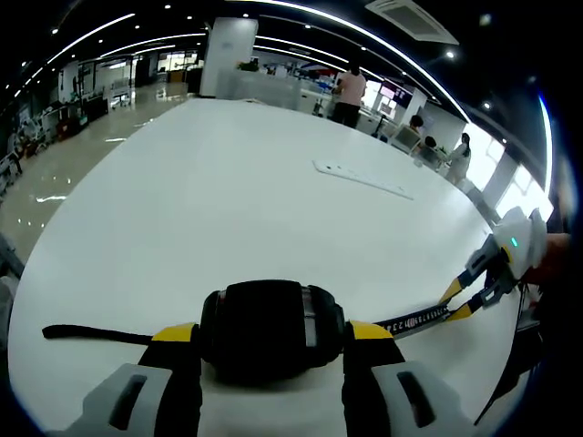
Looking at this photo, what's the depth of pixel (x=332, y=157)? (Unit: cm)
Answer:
45.7 centimeters.
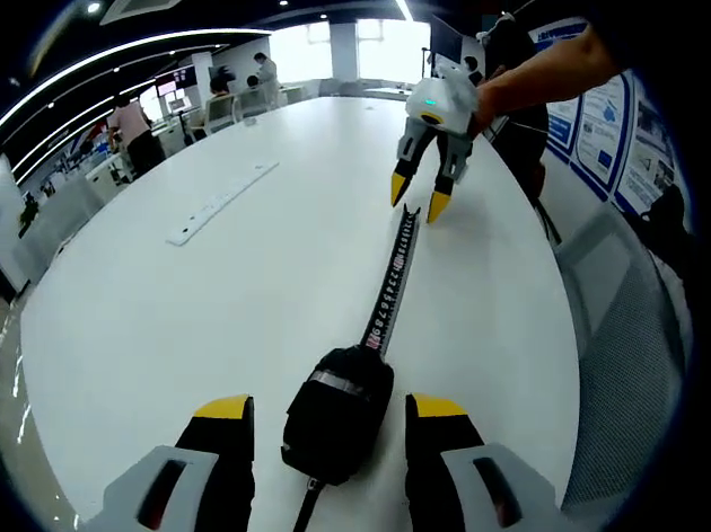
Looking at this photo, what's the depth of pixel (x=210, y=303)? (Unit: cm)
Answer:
23.1 centimeters.
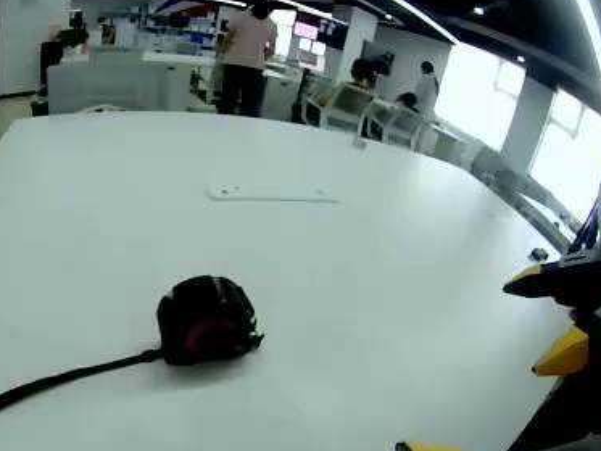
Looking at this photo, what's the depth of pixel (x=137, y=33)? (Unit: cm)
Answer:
455.1 centimeters.
